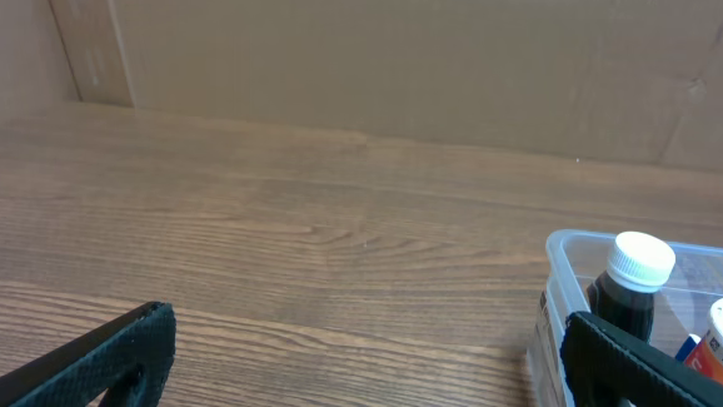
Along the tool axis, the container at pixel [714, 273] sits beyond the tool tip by 13.7 cm.
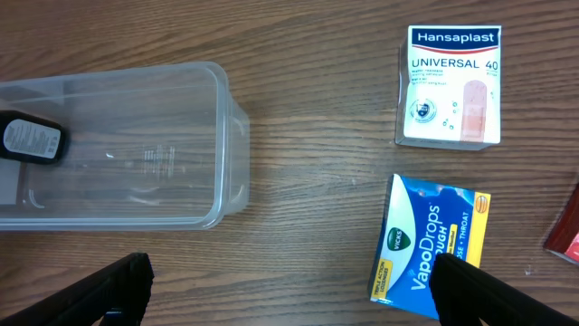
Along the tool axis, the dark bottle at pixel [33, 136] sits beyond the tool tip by 22.7 cm.
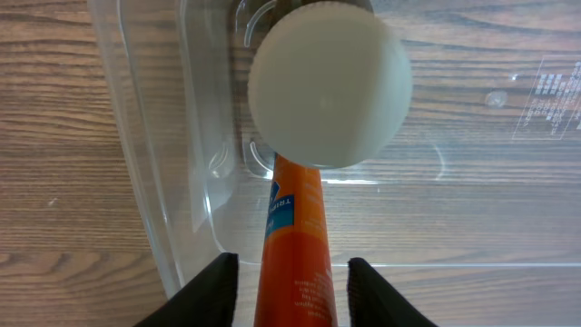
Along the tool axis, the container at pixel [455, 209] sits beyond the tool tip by 10.1 cm.
